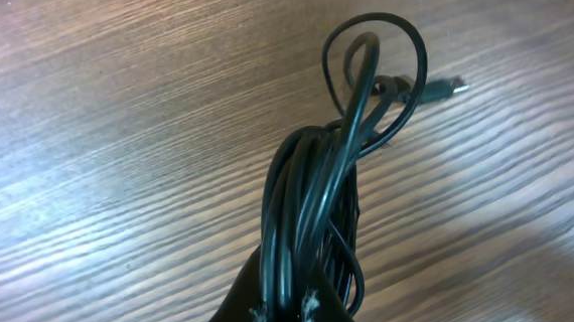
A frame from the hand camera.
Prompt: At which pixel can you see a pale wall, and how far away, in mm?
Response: I can't find the pale wall in this picture.

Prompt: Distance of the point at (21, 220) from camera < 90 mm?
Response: No.

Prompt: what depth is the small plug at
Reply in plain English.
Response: The camera is separated from the small plug by 244 mm.

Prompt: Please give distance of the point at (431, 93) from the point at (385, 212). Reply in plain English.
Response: The actual distance between the point at (431, 93) and the point at (385, 212) is close to 96 mm.

